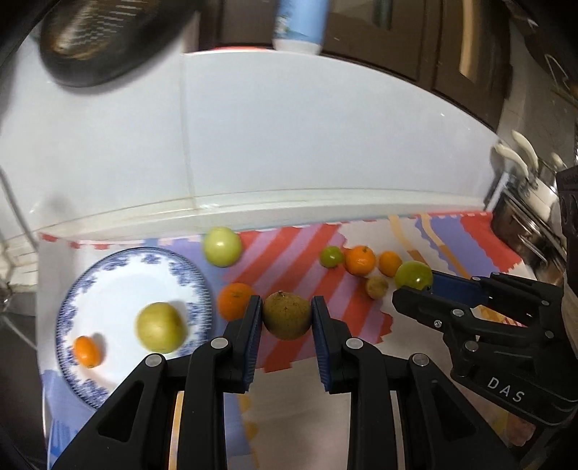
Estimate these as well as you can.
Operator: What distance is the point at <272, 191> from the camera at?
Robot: Around 0.296 m.
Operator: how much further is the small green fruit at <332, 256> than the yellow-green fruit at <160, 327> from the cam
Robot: Around 0.114 m.
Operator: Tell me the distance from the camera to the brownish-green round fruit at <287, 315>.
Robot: Around 0.103 m.
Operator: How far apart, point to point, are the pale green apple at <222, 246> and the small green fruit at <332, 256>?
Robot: Around 0.132 m.
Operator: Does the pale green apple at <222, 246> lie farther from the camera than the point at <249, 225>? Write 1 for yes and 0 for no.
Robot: 0
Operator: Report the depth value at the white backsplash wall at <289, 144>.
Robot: Around 0.253 m.
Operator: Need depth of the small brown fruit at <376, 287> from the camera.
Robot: Around 0.236 m.
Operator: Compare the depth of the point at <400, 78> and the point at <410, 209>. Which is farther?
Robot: The point at <410, 209>.
